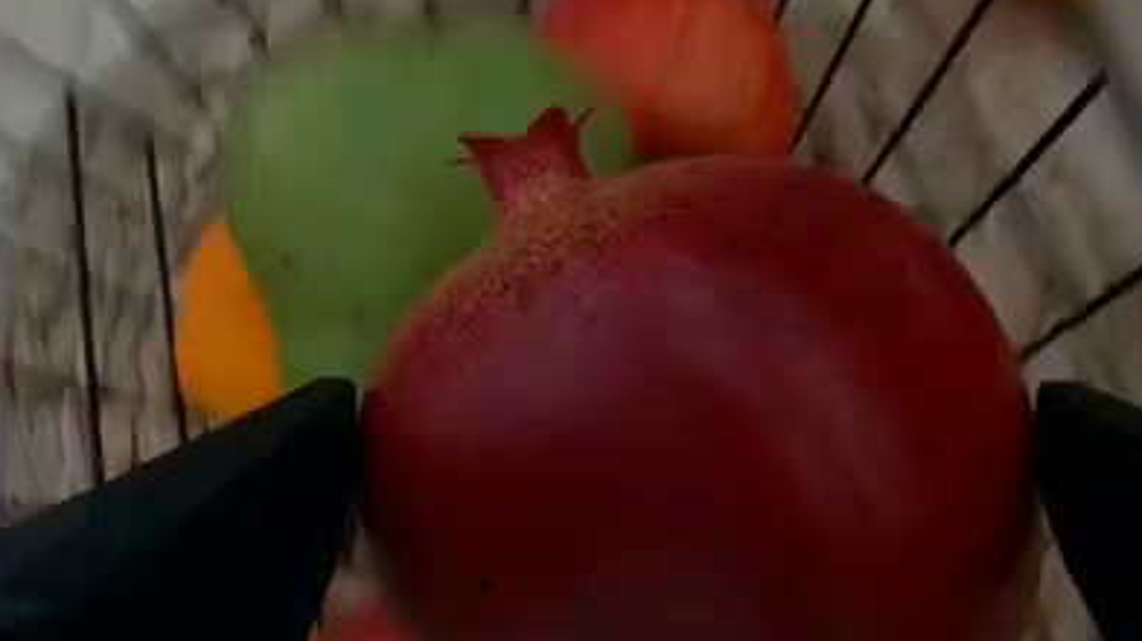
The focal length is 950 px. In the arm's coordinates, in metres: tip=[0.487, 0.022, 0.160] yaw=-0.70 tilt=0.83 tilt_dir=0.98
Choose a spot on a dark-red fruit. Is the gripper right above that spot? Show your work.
Dark-red fruit: at (694, 464)
Spot straight below the gripper: (715, 433)
Gap right in the image ≈ -0.001 m
Gap up in the image ≈ -0.011 m
Image right, in the arm's axes = (cos(yaw), sin(yaw)) = (cos(-0.70), sin(-0.70)) = (0.765, -0.644)
Image up, in the arm's axes = (-sin(yaw), cos(yaw)) = (0.644, 0.765)
Move = gap right · image right + gap up · image up = -0.001 · (0.765, -0.644) + (-0.011) · (0.644, 0.765) = (-0.008, -0.008) m
Goal = tip + move = (0.487, 0.022) + (-0.008, -0.008) = (0.479, 0.014) m
Distance to move = √((-0.008)² + (-0.008)²) = 0.011 m
Lined up (within 0.02 m)? 0.011 < 0.02, so yes
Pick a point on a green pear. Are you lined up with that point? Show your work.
Green pear: at (345, 173)
Spot straight below the gripper: (715, 433)
Gap right in the image ≈ -0.066 m
Gap up in the image ≈ 0.061 m
Image right, in the arm's axes = (cos(yaw), sin(yaw)) = (cos(-0.70), sin(-0.70)) = (0.765, -0.644)
Image up, in the arm's axes = (-sin(yaw), cos(yaw)) = (0.644, 0.765)
Move = gap right · image right + gap up · image up = -0.066 · (0.765, -0.644) + 0.061 · (0.644, 0.765) = (-0.011, 0.089) m
Goal = tip + move = (0.487, 0.022) + (-0.011, 0.089) = (0.476, 0.111) m
Distance to move = √((-0.011)² + 0.089²) = 0.090 m
Lined up (within 0.02 m)? 0.090 ≥ 0.02, so no
